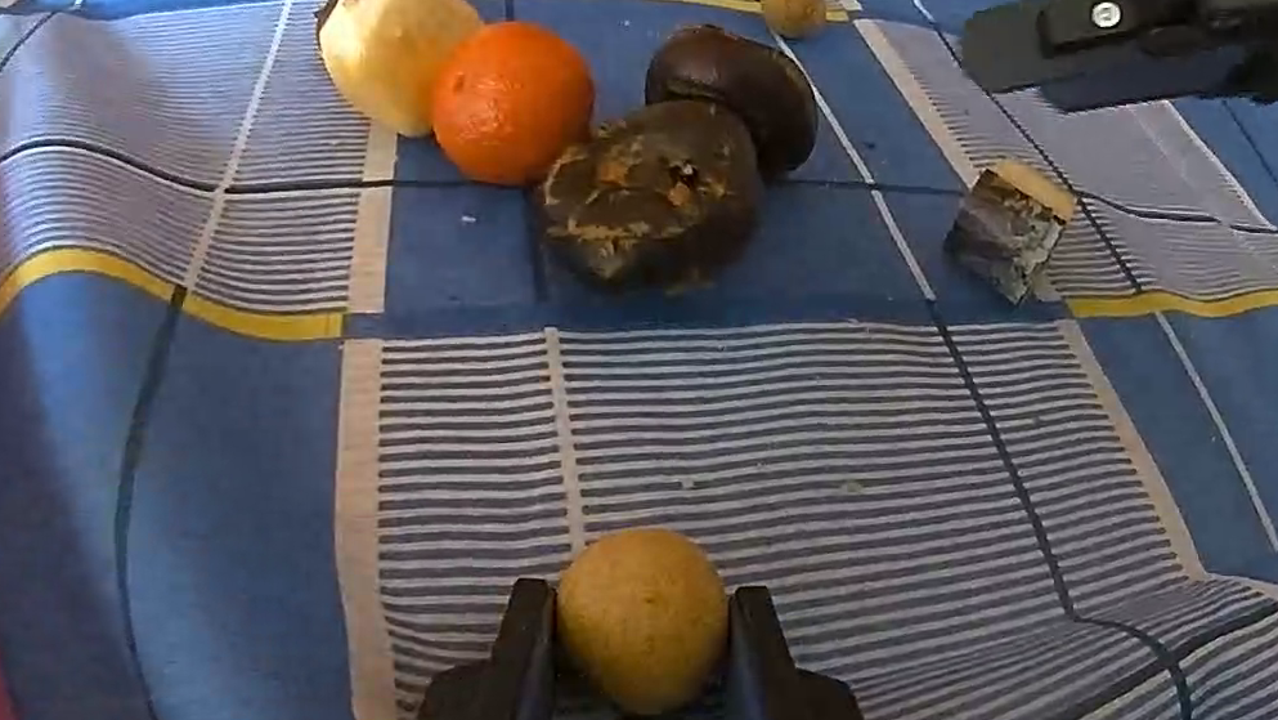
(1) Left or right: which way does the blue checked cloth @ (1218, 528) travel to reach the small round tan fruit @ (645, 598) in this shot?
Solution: left
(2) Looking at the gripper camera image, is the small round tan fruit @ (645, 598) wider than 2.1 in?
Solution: no
